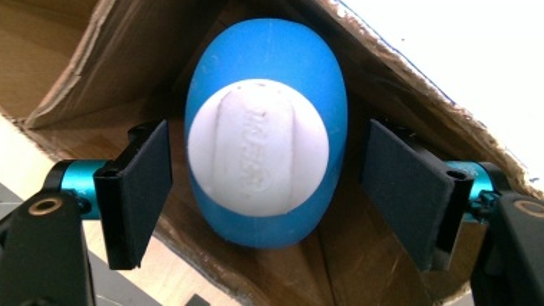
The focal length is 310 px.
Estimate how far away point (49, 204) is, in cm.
6.7
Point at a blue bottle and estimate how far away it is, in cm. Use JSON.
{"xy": [296, 109], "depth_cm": 8.1}
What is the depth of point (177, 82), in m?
0.26
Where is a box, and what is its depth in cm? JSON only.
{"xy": [20, 17], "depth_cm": 18.0}
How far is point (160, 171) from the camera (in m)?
0.10
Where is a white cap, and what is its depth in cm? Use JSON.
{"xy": [249, 117], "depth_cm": 7.4}
